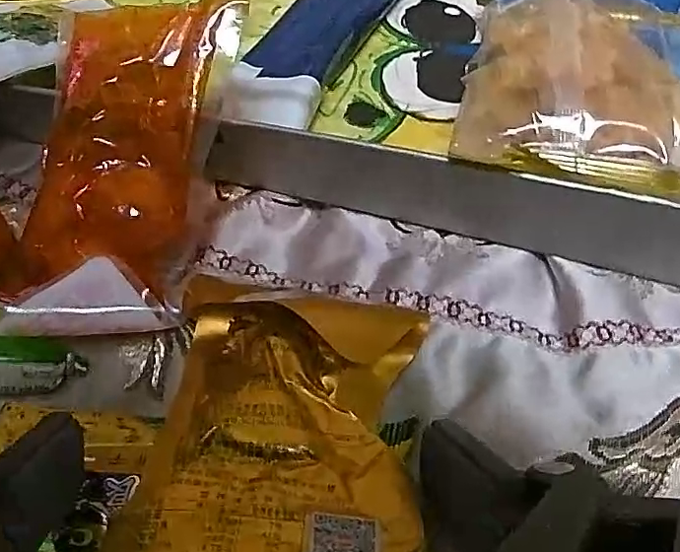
From the camera's viewpoint, the closer of pixel x=362, y=430 and pixel x=586, y=288 is pixel x=362, y=430.
From the camera's viewpoint, the closer of pixel x=570, y=298 and pixel x=503, y=394 is pixel x=503, y=394.
From the camera's viewpoint, the closer of pixel x=190, y=71 and pixel x=297, y=26 is pixel x=190, y=71.
